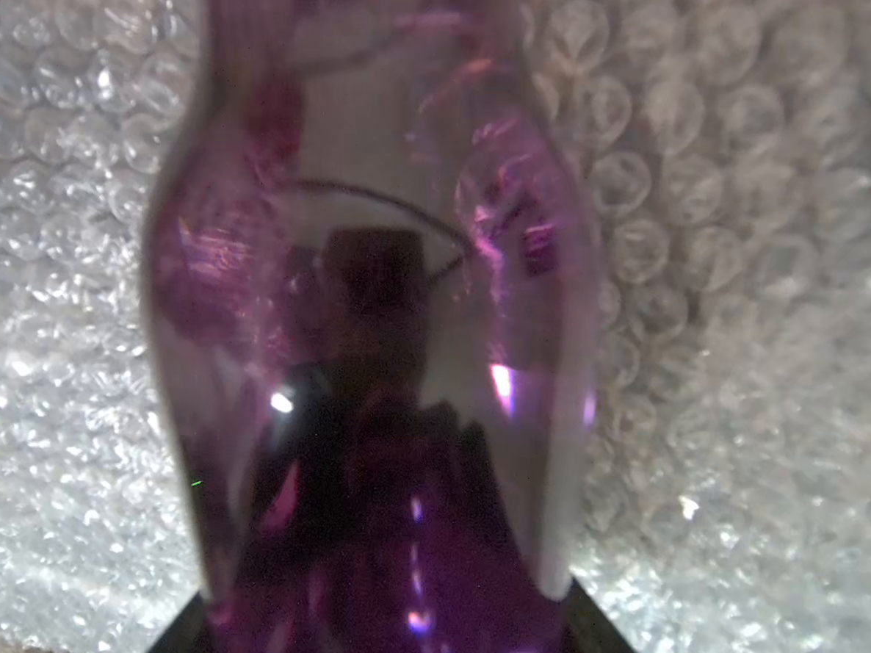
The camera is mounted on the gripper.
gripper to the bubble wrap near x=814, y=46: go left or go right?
Right
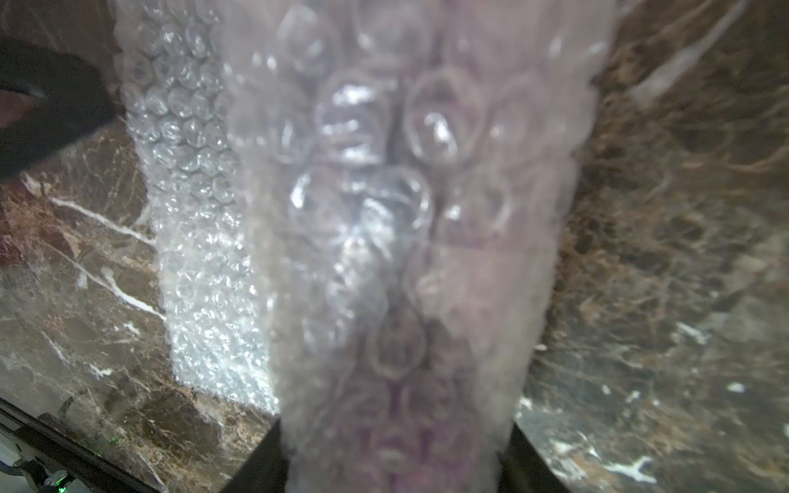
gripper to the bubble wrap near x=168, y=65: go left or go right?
Left
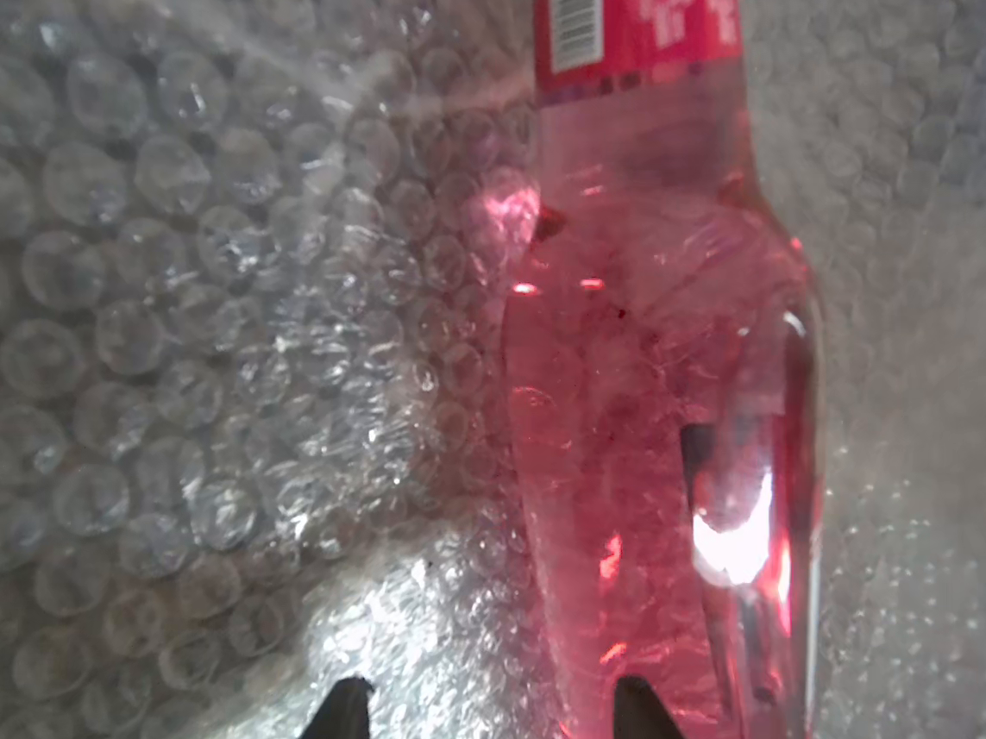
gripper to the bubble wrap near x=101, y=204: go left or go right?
Left
